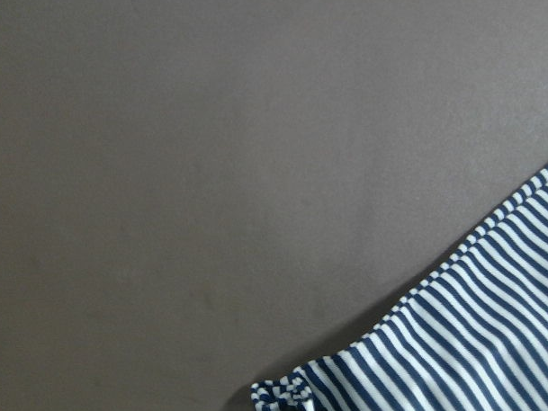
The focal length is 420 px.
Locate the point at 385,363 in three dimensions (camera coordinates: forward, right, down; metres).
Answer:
(0.161, 0.043, 0.061)

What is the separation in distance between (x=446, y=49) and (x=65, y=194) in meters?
0.184

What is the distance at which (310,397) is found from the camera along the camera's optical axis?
0.158 metres

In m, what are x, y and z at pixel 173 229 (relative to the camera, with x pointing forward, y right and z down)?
(0.174, -0.042, 0.010)

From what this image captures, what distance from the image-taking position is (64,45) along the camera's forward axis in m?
0.178

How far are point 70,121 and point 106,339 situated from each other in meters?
0.091

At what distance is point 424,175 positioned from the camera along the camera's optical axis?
0.621ft

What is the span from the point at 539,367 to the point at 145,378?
6.16 inches

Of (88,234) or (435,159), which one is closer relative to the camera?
(88,234)

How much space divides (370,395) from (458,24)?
0.570 ft

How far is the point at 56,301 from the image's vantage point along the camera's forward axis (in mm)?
165

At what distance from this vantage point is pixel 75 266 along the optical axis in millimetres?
168

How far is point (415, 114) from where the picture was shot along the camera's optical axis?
193 mm

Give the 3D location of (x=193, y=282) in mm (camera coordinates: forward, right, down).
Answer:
(172, -33, 32)

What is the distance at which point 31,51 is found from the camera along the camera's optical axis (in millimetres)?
176

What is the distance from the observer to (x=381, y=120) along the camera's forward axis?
19.1 cm

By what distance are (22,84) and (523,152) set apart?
225mm

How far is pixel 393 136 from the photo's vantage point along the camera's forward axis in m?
0.190

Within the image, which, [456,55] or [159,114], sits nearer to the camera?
[159,114]

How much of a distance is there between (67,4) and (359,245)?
16.5 cm
